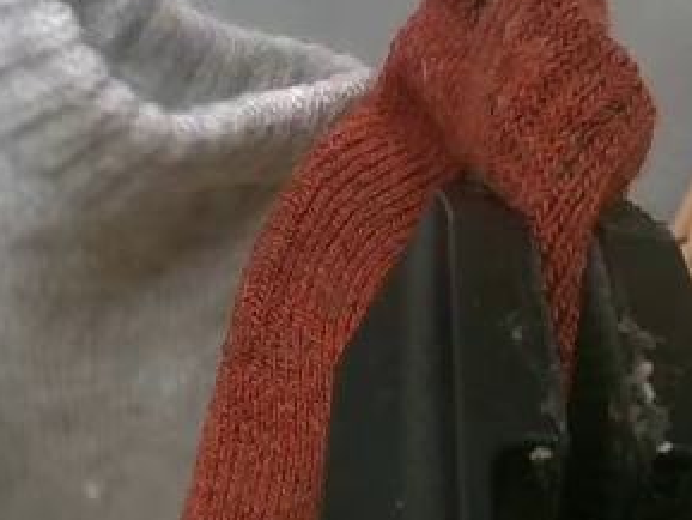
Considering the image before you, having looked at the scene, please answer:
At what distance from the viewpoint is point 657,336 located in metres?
0.069

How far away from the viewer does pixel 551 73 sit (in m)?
0.079

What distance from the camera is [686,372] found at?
67mm

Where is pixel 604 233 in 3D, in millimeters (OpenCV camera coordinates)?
(22, -2, 77)

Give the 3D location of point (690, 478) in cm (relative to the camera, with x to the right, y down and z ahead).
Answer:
(2.3, 1.4, 6.2)

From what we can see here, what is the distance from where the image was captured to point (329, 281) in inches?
3.96

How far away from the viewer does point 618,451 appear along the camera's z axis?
0.213 feet

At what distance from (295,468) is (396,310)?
35mm

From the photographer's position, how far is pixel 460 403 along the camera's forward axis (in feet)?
0.205

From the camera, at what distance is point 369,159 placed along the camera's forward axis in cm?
9.9

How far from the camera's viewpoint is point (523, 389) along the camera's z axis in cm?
6.4

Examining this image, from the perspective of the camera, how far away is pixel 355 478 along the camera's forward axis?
62 millimetres

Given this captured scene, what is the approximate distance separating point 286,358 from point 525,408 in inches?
1.74

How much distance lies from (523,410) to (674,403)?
0.011 metres

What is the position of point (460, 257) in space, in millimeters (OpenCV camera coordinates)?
(9, 0, 71)
